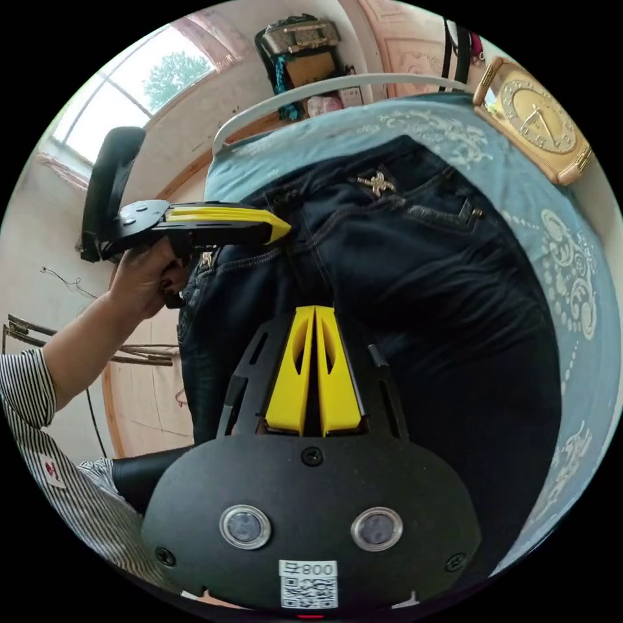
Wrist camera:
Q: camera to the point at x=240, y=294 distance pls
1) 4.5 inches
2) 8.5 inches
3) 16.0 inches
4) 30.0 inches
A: 2)
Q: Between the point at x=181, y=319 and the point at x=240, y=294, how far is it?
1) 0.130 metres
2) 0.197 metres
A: 1)
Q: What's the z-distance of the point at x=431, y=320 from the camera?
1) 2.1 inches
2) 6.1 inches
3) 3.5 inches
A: 2)
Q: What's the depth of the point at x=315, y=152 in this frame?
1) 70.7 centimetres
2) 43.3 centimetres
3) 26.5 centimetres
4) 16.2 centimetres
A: 3)
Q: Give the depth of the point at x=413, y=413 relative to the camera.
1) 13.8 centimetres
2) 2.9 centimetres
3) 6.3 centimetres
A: 1)
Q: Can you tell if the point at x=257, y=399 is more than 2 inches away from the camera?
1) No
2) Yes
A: 2)
